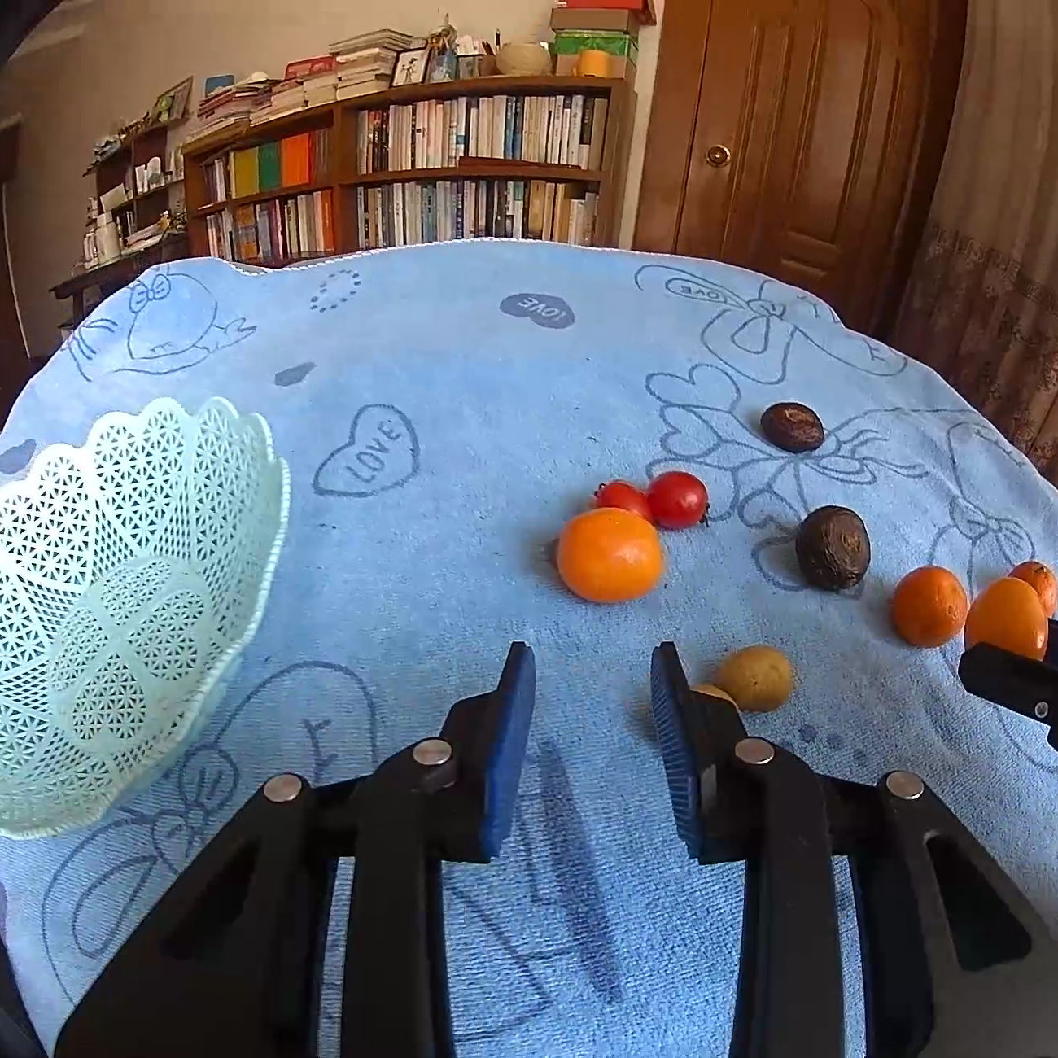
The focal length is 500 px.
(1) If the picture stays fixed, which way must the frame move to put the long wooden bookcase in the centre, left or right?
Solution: Left.
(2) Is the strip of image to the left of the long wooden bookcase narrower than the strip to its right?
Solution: Yes.
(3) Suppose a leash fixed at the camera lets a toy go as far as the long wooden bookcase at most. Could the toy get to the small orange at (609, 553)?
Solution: Yes.
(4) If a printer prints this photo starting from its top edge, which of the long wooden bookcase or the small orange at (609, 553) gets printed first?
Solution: The long wooden bookcase.
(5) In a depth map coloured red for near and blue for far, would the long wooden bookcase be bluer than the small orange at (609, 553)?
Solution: Yes.
